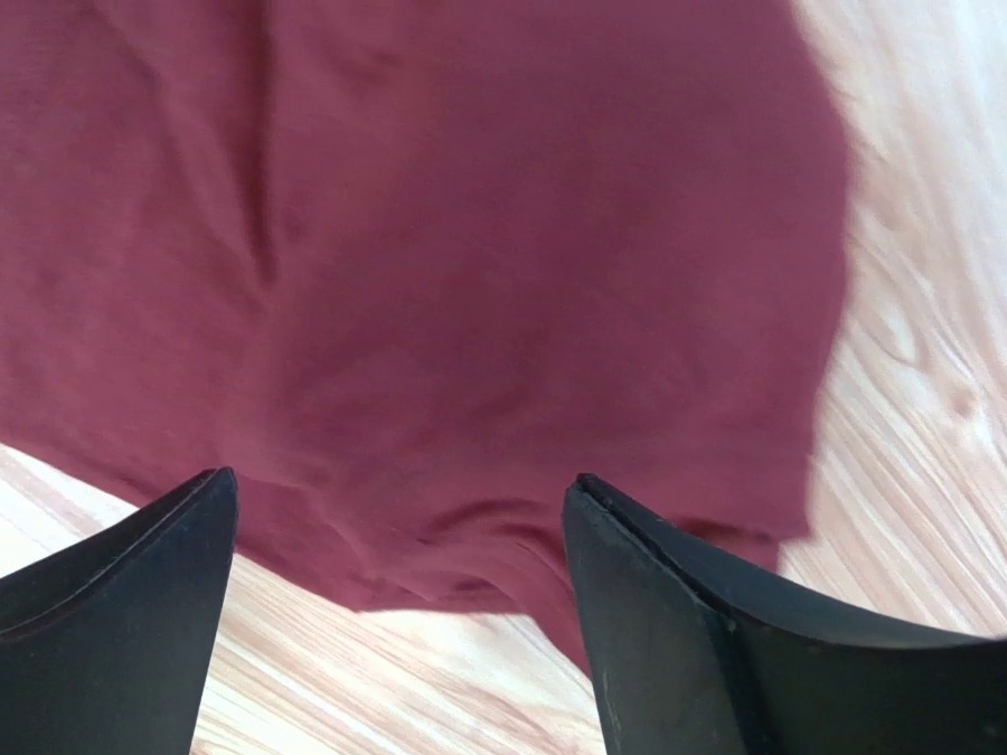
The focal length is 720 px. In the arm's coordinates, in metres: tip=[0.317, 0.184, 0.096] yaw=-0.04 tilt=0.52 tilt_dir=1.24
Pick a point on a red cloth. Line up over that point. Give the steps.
Red cloth: pixel (391, 253)
Where the gripper would land: (358, 365)
Gap right in the picture ≈ 0.010 m
Gap up in the picture ≈ 0.033 m
Picture right, in the arm's axes = (cos(yaw), sin(yaw)) = (cos(-0.04), sin(-0.04)) = (0.999, -0.040)
Picture up, in the arm's axes = (-sin(yaw), cos(yaw)) = (0.040, 0.999)
Move = gap right × picture right + gap up × picture up = 0.010 × (0.999, -0.040) + 0.033 × (0.040, 0.999) = (0.011, 0.033) m
Target = tip + move = (0.317, 0.184) + (0.011, 0.033) = (0.328, 0.217) m
Distance to move = √(0.011² + 0.033²) = 0.035 m
Already lined up (within 0.02 m)? 0.035 ≥ 0.02, so no
